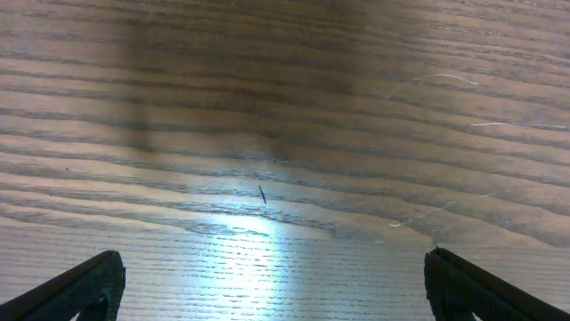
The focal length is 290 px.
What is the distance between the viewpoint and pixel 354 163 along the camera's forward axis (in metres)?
0.158

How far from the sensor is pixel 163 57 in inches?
5.46

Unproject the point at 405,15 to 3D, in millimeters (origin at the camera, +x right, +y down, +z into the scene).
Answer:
(60, -74, 145)

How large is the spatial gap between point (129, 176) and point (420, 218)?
0.532 ft

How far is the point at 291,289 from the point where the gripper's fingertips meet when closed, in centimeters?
8.5

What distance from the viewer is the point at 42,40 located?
0.436ft

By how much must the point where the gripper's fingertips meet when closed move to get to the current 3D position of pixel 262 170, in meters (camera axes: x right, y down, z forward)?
(-0.012, -0.029, 0.059)

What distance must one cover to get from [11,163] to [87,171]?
0.036m

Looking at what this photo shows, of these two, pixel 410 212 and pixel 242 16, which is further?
pixel 410 212

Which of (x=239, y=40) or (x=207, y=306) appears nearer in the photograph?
(x=239, y=40)

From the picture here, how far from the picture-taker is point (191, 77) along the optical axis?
0.142 meters

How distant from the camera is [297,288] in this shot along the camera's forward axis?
0.169 m

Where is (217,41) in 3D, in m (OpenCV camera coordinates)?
(-0.033, -0.058, 0.140)

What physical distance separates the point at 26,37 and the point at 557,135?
0.281m

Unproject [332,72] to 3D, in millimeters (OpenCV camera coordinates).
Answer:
(23, -45, 147)

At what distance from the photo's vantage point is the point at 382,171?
0.524 feet

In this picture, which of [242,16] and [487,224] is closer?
[242,16]

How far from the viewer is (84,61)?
0.136 metres

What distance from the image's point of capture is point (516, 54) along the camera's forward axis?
154 mm

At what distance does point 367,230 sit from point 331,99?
7.7 centimetres

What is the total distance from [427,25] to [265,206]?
0.126m

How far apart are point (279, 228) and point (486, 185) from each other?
12.3 cm

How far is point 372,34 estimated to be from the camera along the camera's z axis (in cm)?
14.5

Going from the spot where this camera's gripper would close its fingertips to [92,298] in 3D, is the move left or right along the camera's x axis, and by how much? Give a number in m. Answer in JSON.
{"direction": "left", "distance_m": 0.048}

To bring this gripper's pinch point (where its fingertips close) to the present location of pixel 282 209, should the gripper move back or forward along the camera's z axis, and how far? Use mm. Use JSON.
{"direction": "forward", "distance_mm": 64}
